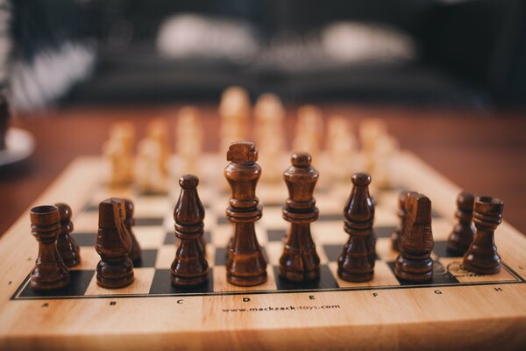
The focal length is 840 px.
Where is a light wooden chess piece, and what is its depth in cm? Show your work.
Location: (270, 136)
Edges: (267, 93), (273, 182)
Size in the image = sqrt((273 - 267)^2 + (182 - 93)^2) = 89 px
True size: about 6.8 cm
Depth = focal length * true size / size in the image = 840 * 6.8 / 89 = 64.2 cm
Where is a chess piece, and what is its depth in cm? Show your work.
Location: (244, 217)
Edges: (242, 141), (245, 285)
Size in the image = sqrt((245 - 242)^2 + (285 - 141)^2) = 144 px
True size: about 7.5 cm
Depth = focal length * true size / size in the image = 840 * 7.5 / 144 = 43.8 cm
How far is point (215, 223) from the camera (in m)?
0.525
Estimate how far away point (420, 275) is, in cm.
44.1
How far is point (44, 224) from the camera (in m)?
0.424
